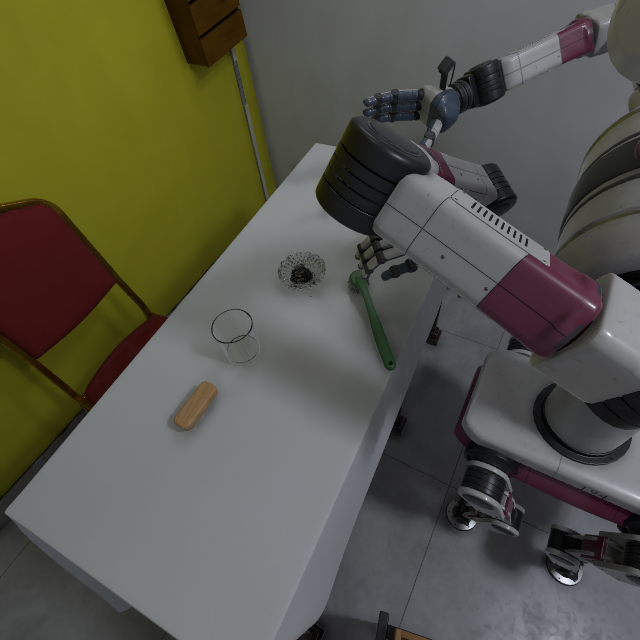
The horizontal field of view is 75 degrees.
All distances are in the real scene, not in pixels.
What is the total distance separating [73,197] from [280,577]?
1.251 meters

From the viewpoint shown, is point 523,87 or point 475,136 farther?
point 475,136

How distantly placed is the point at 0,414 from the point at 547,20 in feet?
6.707

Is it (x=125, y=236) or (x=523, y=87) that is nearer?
(x=523, y=87)

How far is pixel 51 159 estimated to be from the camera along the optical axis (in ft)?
3.935

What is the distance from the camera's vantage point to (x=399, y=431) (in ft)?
4.871

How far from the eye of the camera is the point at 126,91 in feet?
4.362

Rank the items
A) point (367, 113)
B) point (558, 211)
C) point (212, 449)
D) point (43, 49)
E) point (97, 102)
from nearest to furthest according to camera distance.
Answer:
1. point (212, 449)
2. point (367, 113)
3. point (43, 49)
4. point (97, 102)
5. point (558, 211)

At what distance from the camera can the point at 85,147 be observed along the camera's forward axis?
1274mm

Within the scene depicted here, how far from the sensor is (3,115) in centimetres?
106.2

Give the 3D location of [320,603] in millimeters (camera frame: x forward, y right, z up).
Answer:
(812, 1, -558)

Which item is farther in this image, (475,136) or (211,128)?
(211,128)

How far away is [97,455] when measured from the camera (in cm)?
75.0

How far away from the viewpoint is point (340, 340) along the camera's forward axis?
0.844 m

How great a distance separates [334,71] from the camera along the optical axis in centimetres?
160.7

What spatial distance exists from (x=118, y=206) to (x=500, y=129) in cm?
137.6

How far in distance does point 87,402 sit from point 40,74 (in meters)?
0.933

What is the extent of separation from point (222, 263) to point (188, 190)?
0.857 metres

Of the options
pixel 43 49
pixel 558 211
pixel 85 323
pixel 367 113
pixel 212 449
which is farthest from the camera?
pixel 558 211

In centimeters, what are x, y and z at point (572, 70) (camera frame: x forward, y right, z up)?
(124.0, 75.9, 75.0)

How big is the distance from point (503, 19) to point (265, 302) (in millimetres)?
1128

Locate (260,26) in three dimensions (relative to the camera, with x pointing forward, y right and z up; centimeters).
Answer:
(161.7, -23.3, 115.0)

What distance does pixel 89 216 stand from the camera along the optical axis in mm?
1363
